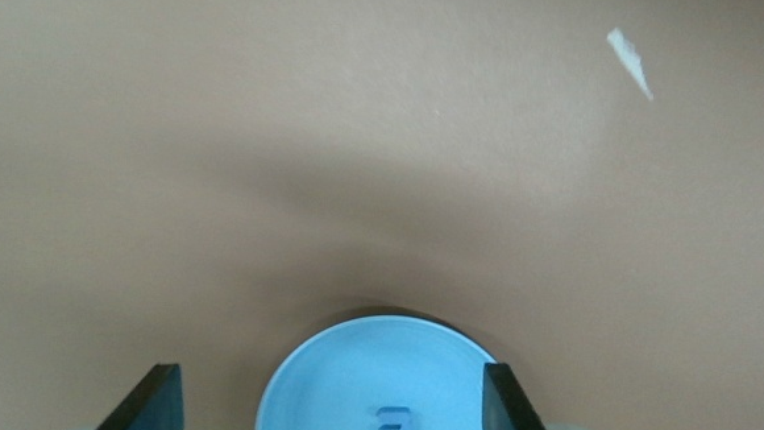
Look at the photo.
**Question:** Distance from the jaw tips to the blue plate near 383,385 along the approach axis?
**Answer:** 201 mm

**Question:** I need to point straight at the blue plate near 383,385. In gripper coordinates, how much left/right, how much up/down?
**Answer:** 23 mm to the right / 106 mm down

